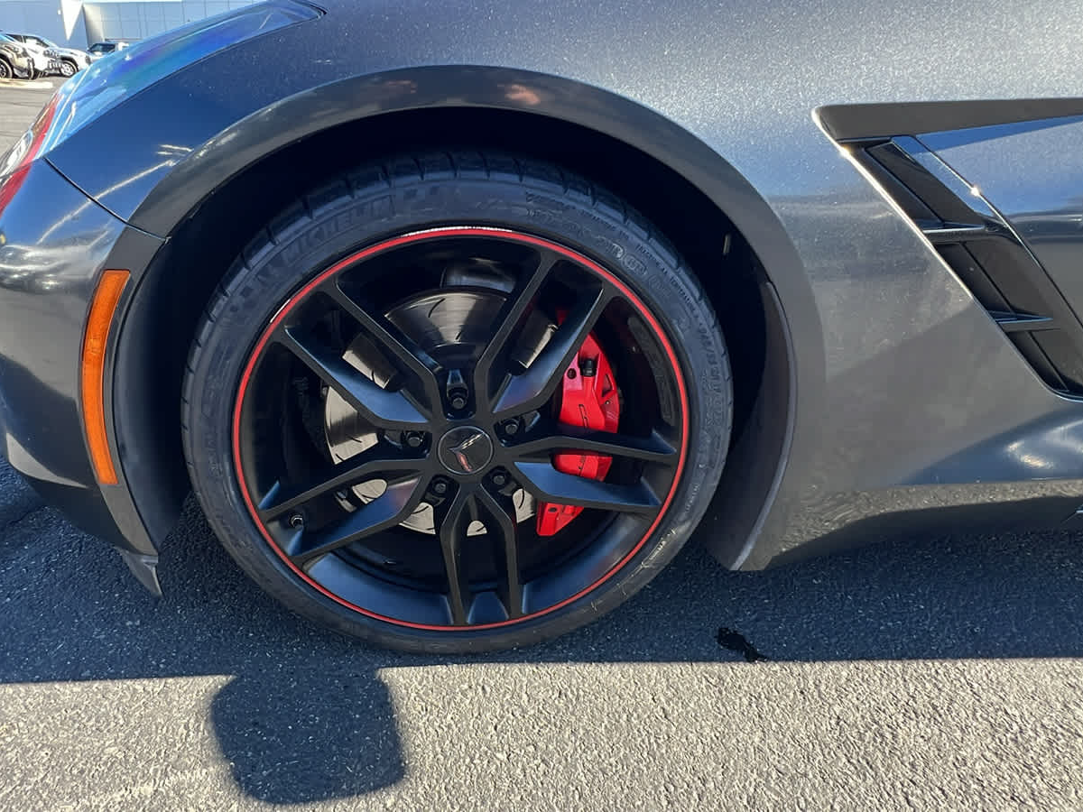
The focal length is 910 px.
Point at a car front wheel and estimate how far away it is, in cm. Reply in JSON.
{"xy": [458, 403], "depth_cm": 107.8}
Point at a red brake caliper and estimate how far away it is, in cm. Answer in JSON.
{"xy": [583, 412], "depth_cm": 116.4}
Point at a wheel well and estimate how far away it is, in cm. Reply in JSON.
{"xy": [444, 132], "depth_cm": 107.5}
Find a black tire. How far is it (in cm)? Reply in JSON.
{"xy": [434, 208], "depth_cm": 98.2}
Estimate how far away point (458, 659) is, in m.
1.19
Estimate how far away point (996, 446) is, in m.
1.08
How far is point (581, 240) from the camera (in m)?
1.00
